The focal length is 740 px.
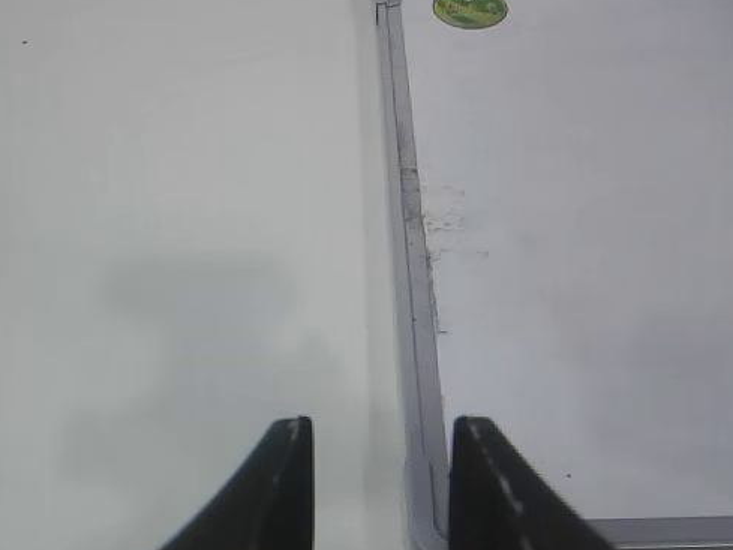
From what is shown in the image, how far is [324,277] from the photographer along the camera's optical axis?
15.70 inches

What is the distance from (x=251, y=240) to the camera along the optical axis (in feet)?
1.36

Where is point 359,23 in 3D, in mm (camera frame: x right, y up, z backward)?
(-5, 185, -544)

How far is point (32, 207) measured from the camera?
0.43 m

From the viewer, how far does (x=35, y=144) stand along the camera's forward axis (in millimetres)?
462

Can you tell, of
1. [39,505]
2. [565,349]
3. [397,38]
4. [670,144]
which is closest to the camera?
[39,505]

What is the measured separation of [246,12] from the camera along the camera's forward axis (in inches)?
21.67

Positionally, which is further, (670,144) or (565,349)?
(670,144)

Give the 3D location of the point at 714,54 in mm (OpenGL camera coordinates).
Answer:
(241, 153, -515)

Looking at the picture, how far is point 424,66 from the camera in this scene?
507mm

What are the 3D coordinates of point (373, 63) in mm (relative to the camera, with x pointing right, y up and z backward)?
(5, 147, -514)

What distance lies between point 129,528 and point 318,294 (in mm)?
145

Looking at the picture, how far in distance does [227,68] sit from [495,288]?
253 millimetres

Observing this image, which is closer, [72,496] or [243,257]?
[72,496]

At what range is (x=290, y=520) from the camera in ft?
0.30

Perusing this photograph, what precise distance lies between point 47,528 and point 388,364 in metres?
0.17

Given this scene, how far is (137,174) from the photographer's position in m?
0.45

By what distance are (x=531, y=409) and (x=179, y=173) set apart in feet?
0.82

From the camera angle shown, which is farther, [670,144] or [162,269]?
[670,144]

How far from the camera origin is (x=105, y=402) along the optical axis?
35.2cm

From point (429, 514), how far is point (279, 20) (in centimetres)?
38.2

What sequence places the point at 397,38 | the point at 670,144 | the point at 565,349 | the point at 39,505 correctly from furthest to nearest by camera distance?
the point at 397,38 > the point at 670,144 > the point at 565,349 > the point at 39,505

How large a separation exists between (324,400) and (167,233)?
141 millimetres
